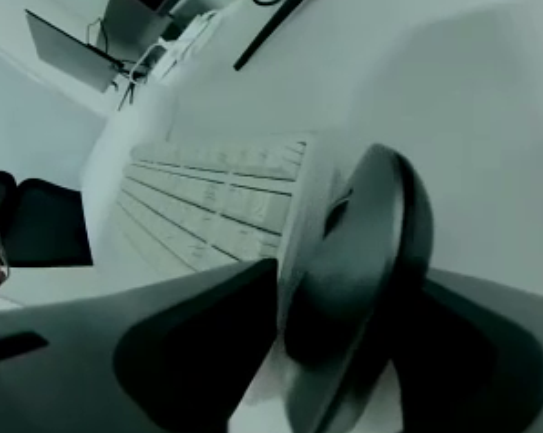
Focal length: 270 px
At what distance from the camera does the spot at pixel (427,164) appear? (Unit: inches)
Roughly 4.4 inches
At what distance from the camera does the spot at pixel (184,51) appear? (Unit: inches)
Roughly 23.1 inches
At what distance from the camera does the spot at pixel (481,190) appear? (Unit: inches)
Roughly 3.6 inches
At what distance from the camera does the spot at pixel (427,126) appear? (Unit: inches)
Roughly 4.5 inches
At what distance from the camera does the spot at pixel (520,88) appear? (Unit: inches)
Roughly 3.2 inches
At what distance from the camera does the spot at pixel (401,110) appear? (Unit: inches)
Roughly 5.0 inches
